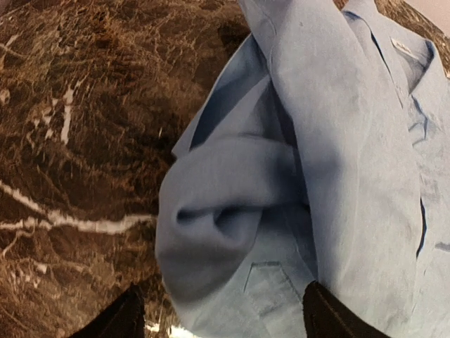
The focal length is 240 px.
Operator: Work out how far the cloth at (308, 176) is from the camera's viewpoint. (in cm)
Robot: 9.6 centimeters.
Operator: Side of the cloth at (308, 176) with respect to the end effector: left or right?
Robot: Right.
Operator: Tell me the up/down offset of the cloth at (308, 176) relative to the end effector's line of sight in the wrist image. (in cm)
Robot: Up by 4.5 centimeters.
